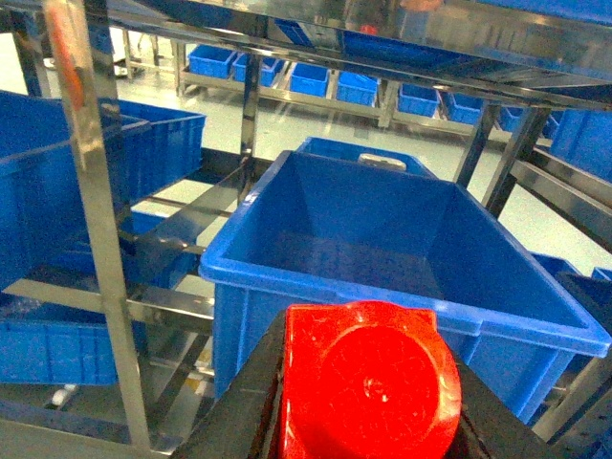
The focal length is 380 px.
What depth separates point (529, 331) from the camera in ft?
1.022

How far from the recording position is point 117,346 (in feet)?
1.916

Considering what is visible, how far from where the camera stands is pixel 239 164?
3.933 ft

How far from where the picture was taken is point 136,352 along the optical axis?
59.1cm

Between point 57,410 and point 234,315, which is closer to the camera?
point 234,315

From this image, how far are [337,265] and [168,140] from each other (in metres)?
0.543

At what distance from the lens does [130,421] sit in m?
0.702

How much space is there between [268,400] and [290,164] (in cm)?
67.4

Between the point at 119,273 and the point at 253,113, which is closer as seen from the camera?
the point at 119,273

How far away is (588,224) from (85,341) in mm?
1053

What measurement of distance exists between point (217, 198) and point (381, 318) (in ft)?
2.967

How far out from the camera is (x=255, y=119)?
1117 mm

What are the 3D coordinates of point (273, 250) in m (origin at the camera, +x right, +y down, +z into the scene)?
(-0.071, 0.024, 0.695)

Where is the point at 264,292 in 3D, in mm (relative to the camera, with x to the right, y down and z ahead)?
(-41, 47, 324)

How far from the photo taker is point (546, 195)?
0.890 metres

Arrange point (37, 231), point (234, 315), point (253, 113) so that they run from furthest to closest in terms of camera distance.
point (253, 113)
point (37, 231)
point (234, 315)

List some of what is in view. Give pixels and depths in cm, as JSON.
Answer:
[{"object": "red block", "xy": [368, 382], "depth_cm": 6.4}]

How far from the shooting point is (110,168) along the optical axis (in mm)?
428
